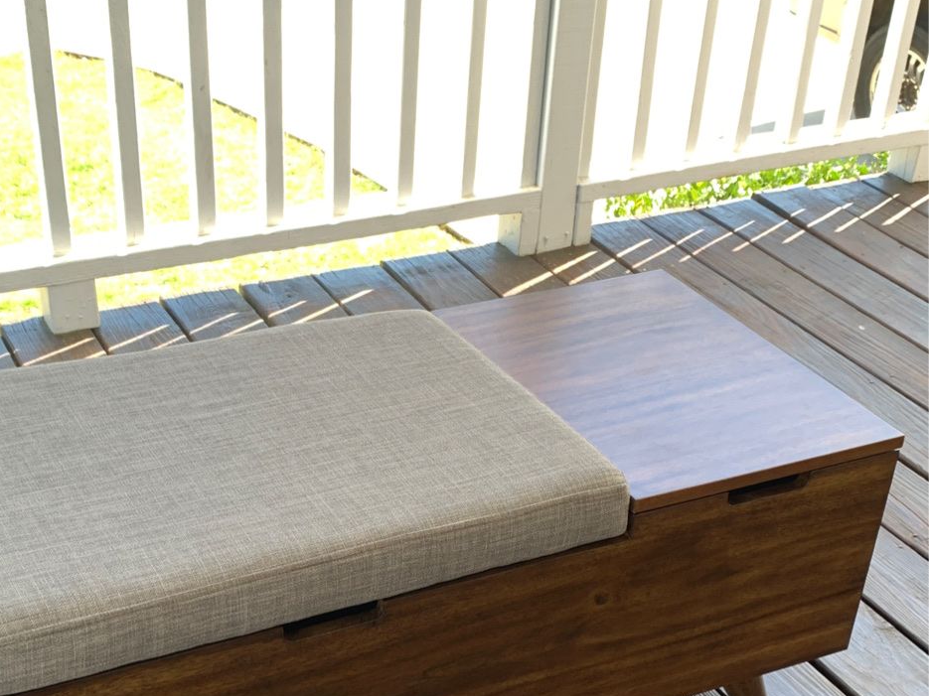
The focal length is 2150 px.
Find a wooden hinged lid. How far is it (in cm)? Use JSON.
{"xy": [670, 387], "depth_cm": 216.1}
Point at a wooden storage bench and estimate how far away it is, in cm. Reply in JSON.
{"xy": [412, 650], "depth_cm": 192.9}
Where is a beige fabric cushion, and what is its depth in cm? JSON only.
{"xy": [226, 488], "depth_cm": 189.8}
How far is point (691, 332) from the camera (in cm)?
226.9
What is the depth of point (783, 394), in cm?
215.3
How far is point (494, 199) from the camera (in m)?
3.159
